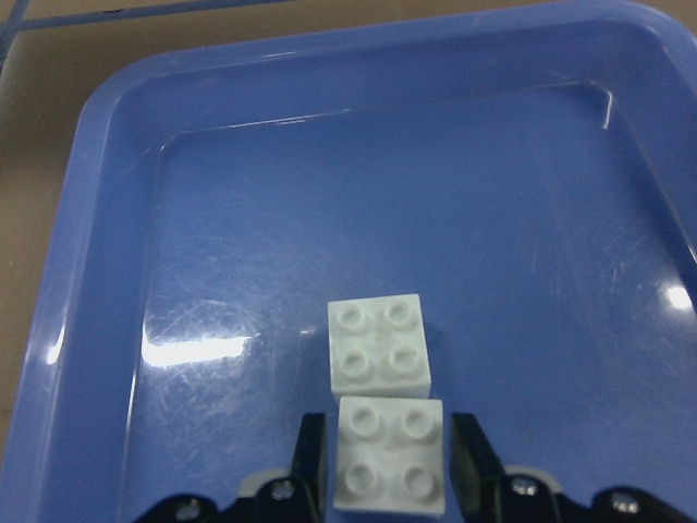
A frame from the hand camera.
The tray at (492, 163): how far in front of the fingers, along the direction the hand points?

77 millimeters

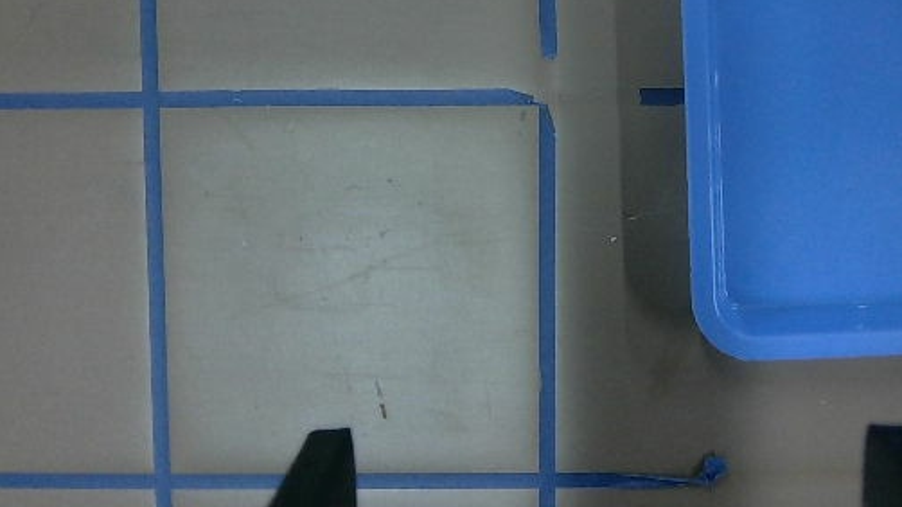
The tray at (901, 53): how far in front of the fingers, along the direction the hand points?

356 millimeters

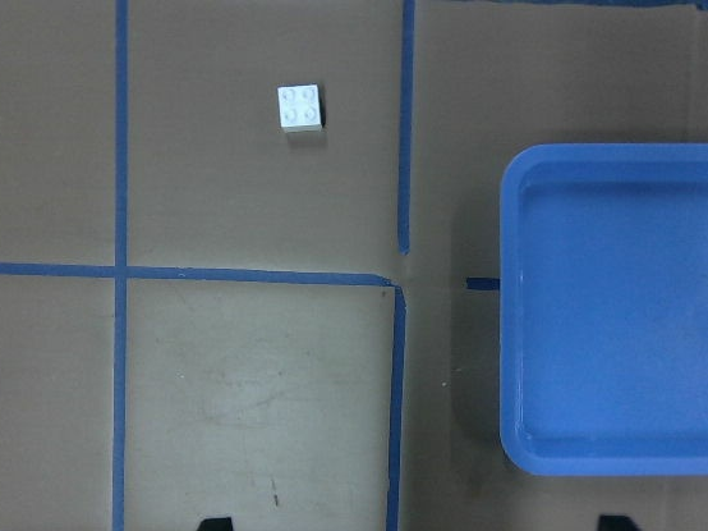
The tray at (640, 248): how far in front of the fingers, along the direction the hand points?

356 millimeters

